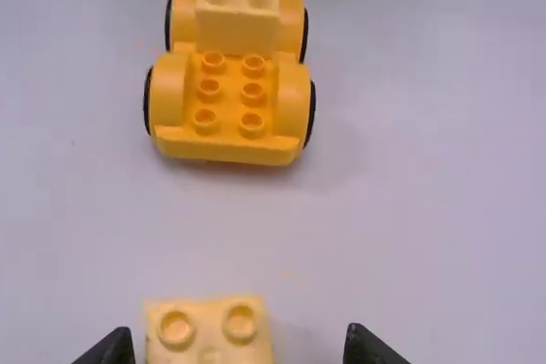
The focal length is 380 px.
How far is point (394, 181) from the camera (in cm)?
15.4
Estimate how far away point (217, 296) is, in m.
0.124
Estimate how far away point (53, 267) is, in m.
0.126
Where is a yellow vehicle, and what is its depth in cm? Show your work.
Pixel: (231, 92)
Opposite edges: (156, 59), (308, 71)
Apparent span = sqrt((308 - 156)^2 + (71 - 59)^2) = 152 px
Physical span: about 5.6 cm
Distance = focal length * physical span / apparent span = 380 * 5.6 / 152 = 14.0 cm
